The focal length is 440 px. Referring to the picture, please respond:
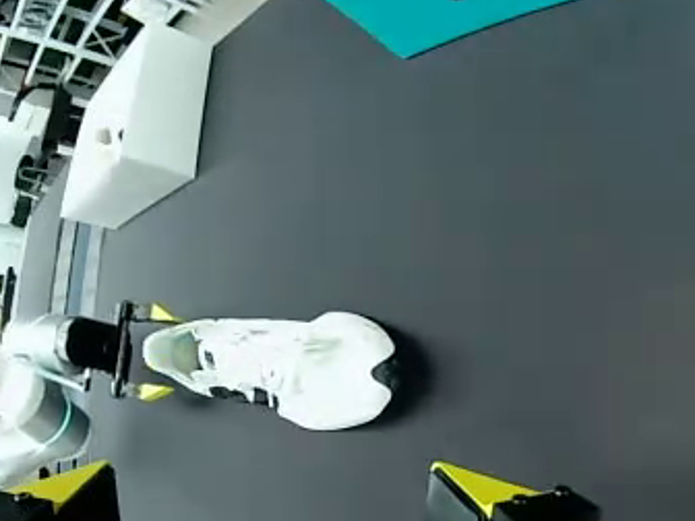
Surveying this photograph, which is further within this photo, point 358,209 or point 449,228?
point 358,209

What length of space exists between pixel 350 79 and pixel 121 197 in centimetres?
50.6

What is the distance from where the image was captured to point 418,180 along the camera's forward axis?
1.320 ft

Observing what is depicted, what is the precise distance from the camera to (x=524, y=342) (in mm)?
308

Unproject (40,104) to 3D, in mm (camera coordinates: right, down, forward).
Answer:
(-2530, -1452, 2874)

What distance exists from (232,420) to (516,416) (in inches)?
14.00

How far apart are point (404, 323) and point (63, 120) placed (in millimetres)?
3751

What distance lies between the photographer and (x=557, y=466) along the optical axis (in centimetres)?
26.5

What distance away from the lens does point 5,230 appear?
3052 mm

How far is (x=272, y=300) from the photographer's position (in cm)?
50.2

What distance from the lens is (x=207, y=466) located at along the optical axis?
1.716 ft

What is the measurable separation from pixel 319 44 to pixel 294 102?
92 millimetres

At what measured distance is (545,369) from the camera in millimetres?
293

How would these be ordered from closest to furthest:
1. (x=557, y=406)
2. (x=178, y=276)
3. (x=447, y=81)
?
1. (x=557, y=406)
2. (x=447, y=81)
3. (x=178, y=276)

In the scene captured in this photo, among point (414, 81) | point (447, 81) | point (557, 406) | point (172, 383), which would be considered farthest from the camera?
point (172, 383)

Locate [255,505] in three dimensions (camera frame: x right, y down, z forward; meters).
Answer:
(-0.102, 0.290, 0.448)

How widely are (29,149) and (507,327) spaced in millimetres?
4252

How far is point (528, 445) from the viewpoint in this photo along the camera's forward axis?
0.933ft

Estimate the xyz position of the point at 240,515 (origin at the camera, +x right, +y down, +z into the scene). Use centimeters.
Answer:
(-12.4, 31.7, 46.1)

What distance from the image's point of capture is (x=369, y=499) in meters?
0.358

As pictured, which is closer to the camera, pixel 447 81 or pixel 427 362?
pixel 427 362

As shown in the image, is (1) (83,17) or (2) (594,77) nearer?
(2) (594,77)

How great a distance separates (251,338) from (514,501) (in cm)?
34.2
